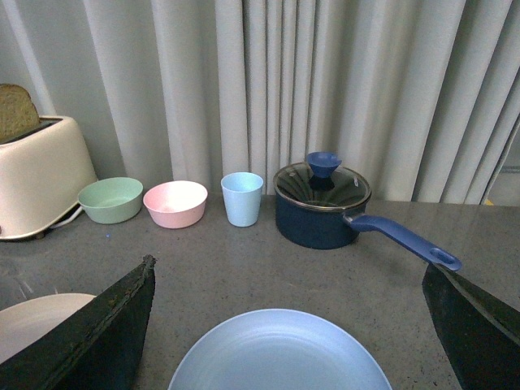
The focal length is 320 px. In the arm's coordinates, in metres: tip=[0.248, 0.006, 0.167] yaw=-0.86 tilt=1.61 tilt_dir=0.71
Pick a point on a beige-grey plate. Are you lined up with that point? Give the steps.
Beige-grey plate: pixel (28, 321)
Where the gripper would land if lowered vertically: below the picture
Offset right in the picture ≈ -0.299 m
Offset up in the picture ≈ 0.201 m
Picture right, in the arm's axes = (cos(yaw), sin(yaw)) = (cos(-0.86), sin(-0.86)) = (0.652, -0.758)
Picture up, in the arm's axes = (-sin(yaw), cos(yaw)) = (0.758, 0.652)
Move = offset right × picture right + offset up × picture up = -0.299 × (0.652, -0.758) + 0.201 × (0.758, 0.652) = (-0.043, 0.358) m
New position = tip + move = (0.248, 0.006) + (-0.043, 0.358) = (0.205, 0.364) m
Distance to move = √((-0.043)² + 0.358²) = 0.361 m
Lined up (within 0.02 m)? 0.361 ≥ 0.02, so no
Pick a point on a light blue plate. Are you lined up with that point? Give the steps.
Light blue plate: pixel (280, 353)
Where the gripper would land if lowered vertically: below the picture
Offset right in the picture ≈ 0.008 m
Offset up in the picture ≈ 0.167 m
Picture right, in the arm's axes = (cos(yaw), sin(yaw)) = (cos(-0.86), sin(-0.86)) = (0.652, -0.758)
Picture up, in the arm's axes = (-sin(yaw), cos(yaw)) = (0.758, 0.652)
Move = offset right × picture right + offset up × picture up = 0.008 × (0.652, -0.758) + 0.167 × (0.758, 0.652) = (0.132, 0.103) m
New position = tip + move = (0.248, 0.006) + (0.132, 0.103) = (0.380, 0.109) m
Distance to move = √(0.132² + 0.103²) = 0.167 m
Lined up (within 0.02 m)? 0.167 ≥ 0.02, so no
